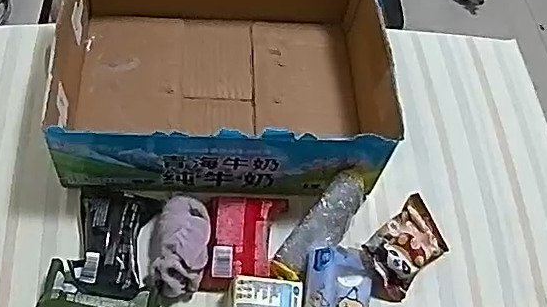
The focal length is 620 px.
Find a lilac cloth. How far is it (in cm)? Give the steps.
Position in the image: (180, 257)
Edges: (171, 303), (186, 196)
Span in the image = √((186 − 171)² + (303 − 196)²) = 108 px
Real span ≈ 10.5 cm
Depth = focal length × real span ÷ span in the image = 620 × 10.5 ÷ 108 = 60.3 cm
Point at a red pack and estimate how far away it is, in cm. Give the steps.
Position in the image: (241, 234)
Edges: (242, 275), (246, 199)
Span in the image = √((246 − 242)² + (275 − 199)²) = 76 px
Real span ≈ 7.8 cm
Depth = focal length × real span ÷ span in the image = 620 × 7.8 ÷ 76 = 63.6 cm
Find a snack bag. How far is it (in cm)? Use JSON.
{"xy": [402, 257], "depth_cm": 58.4}
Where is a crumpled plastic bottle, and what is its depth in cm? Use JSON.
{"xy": [323, 213], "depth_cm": 59.3}
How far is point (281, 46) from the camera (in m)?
0.747
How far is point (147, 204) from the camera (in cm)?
63.6
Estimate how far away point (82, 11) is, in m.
0.711
